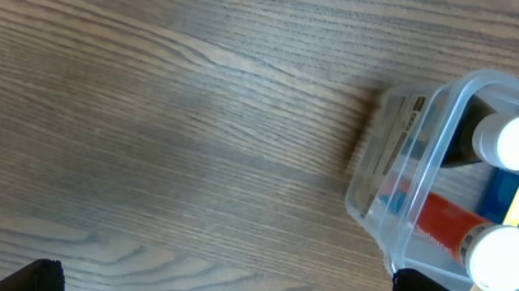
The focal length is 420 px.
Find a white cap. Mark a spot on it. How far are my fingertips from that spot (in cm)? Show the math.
Where the fingertips would meet: at (221, 283), depth ≈ 9.5 cm
White cap: at (510, 137), depth ≈ 21.2 cm
Ahead = object depth − fingertip depth = 21.2 − 9.5 = 11.7 cm
Right of the fingertips ≈ 14.9 cm
Down from the fingertips ≈ -3.3 cm
Straight-line distance = √(ahead² + right² + down²) = √(11.7² + 14.9² + (-3.3)²) = 19.2 cm
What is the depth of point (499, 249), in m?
0.193
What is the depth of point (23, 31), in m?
0.283
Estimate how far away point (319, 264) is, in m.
0.339
